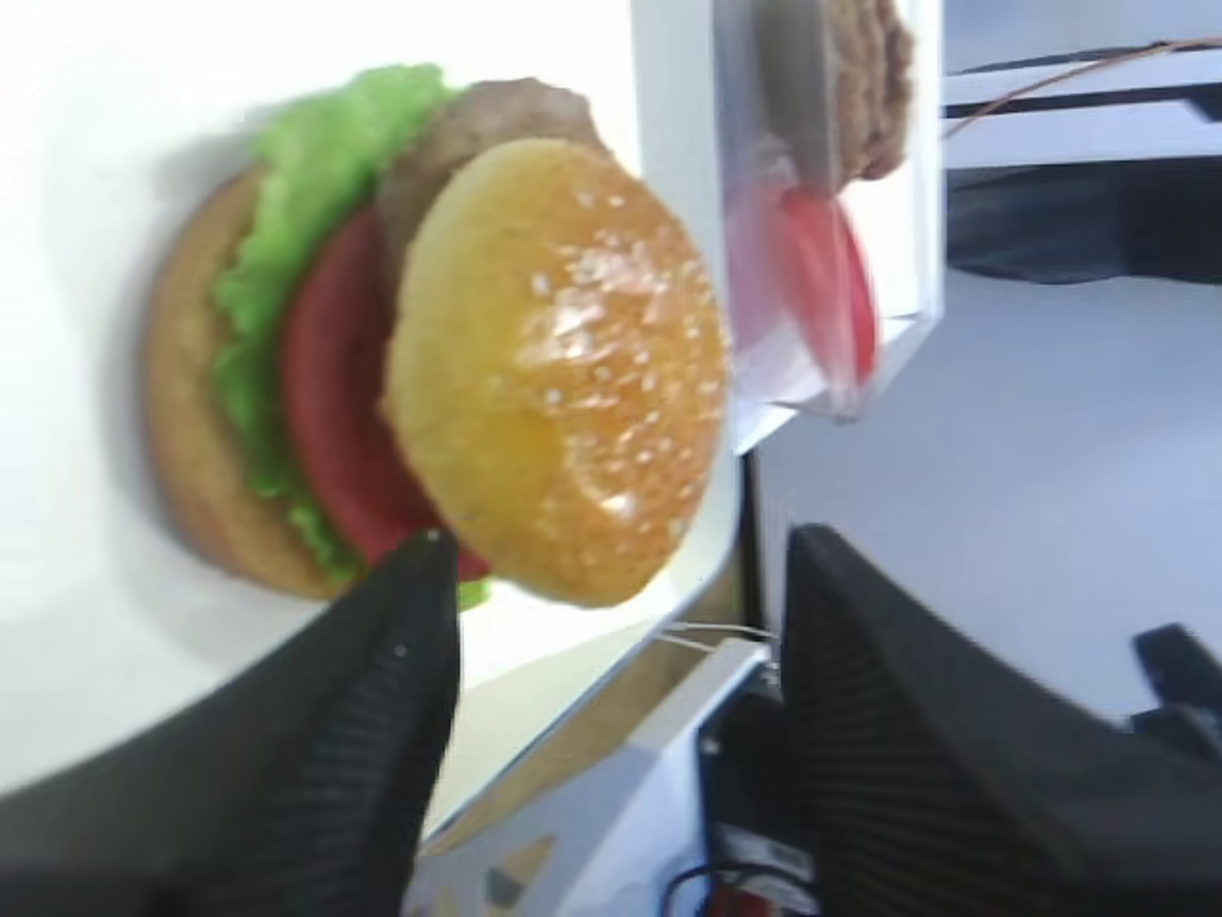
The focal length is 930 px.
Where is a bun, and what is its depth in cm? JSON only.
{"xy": [554, 405], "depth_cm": 15.2}
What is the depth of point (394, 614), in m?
0.093
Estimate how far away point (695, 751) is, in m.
0.472
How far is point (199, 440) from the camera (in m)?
0.160
